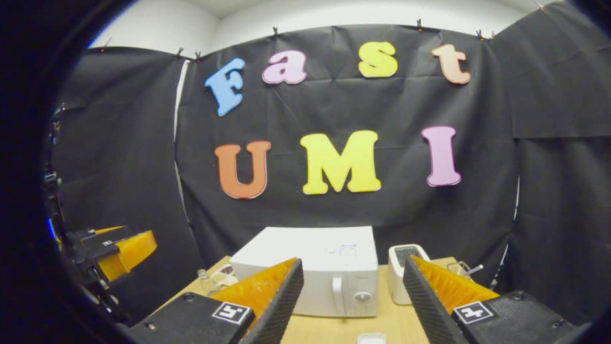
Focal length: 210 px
(1) Distance of the microwave oven located at 318,273 relative to point 273,47?
Solution: 1.206 metres.
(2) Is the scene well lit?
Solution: Yes, the scene is brightly lit, though the corners of the image are dark.
(3) Does the microwave oven located at 318,273 or point 315,88 sit farther from the camera?
Solution: Point 315,88.
(4) How far away from the viewer does the round knob located at 362,297 sit?
Solution: 0.451 metres.
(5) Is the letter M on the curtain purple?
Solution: No, the letter M is yellow.
(6) which one closer to camera, point 337,320 or point 273,47?
Solution: Point 337,320.
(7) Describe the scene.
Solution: A wide-angle view shows a white microwave-like appliance on a light wooden table, with a smaller white object beside it. Behind it, a black curtain carries colorful letters spelling "Fast UMI". Black and orange gripper fingers with printed markers reach in from the bottom, and another orange and black gripper part is visible on the left.
